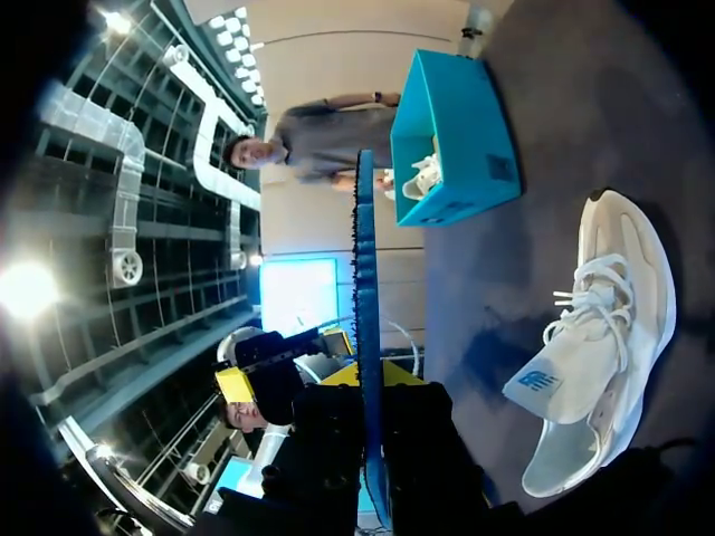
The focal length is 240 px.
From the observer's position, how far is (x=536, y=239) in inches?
11.05

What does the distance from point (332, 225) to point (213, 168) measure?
3.858 meters

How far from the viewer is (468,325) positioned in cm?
52.8

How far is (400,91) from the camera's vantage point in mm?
1704

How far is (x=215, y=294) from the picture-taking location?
5.091 meters

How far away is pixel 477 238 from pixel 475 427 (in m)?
0.449

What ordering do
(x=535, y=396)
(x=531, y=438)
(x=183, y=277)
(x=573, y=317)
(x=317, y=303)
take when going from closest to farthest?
1. (x=535, y=396)
2. (x=573, y=317)
3. (x=531, y=438)
4. (x=317, y=303)
5. (x=183, y=277)

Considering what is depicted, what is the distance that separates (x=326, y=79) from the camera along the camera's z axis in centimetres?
151.0

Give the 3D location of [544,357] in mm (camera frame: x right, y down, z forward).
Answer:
(117, 57, 123)

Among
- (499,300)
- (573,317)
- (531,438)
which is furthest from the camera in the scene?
(499,300)

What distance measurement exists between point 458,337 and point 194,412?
5868mm

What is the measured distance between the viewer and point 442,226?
654 millimetres

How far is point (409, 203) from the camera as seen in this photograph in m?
0.645

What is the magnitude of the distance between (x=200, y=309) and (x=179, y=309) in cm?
73.8

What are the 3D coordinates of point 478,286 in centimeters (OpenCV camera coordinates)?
(22.6, 2.5, 47.3)

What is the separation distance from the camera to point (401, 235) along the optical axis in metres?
1.991

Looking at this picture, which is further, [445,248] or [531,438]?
[445,248]

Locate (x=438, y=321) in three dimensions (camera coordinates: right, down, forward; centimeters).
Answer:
(21.4, 15.3, 74.9)

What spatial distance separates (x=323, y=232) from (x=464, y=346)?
1603 mm

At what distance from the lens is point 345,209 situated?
1904mm

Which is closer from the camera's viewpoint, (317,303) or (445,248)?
(445,248)

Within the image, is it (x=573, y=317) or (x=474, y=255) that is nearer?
(x=573, y=317)

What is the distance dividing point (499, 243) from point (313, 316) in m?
1.636
